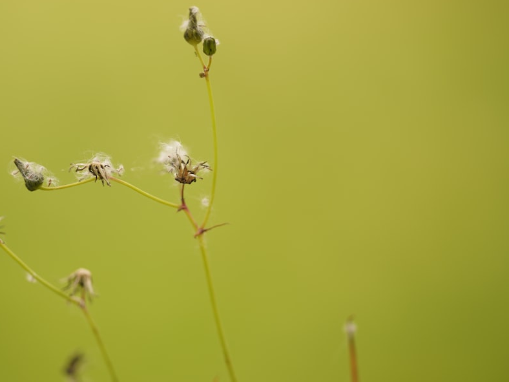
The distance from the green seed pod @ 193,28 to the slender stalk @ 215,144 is 41 mm.
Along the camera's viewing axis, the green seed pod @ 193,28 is 218 mm out.
